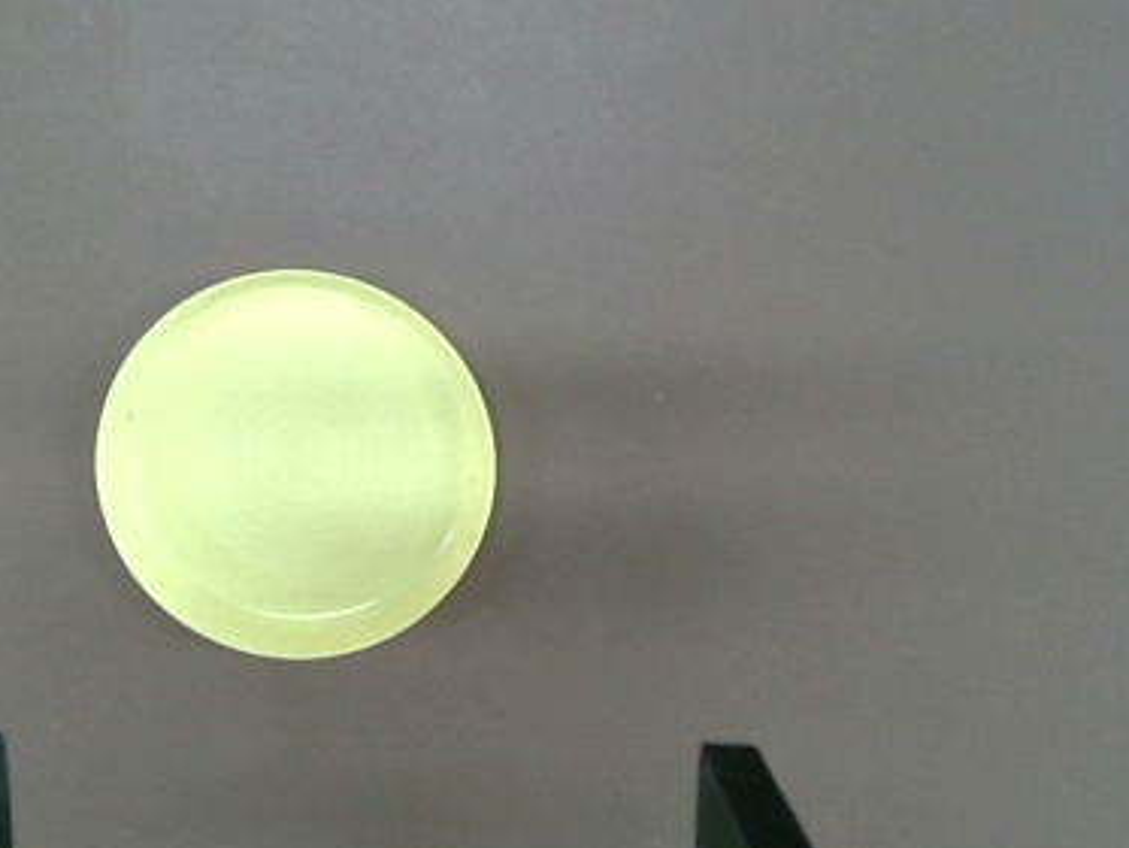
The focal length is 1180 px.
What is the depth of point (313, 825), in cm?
58.2
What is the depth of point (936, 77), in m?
0.538
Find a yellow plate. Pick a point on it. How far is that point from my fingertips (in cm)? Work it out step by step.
Where the fingertips would meet: at (363, 767), depth: about 16.4 cm
Yellow plate: at (295, 434), depth: about 55.4 cm
Ahead = object depth - fingertip depth = 55.4 - 16.4 = 39.0 cm
Right of the fingertips: about -5.8 cm
Down from the fingertips: about -1.6 cm
Distance = sqrt(ahead^2 + right^2 + down^2) = sqrt(39.0^2 + (-5.8)^2 + (-1.6)^2) = 39.5 cm
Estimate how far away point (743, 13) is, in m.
0.535
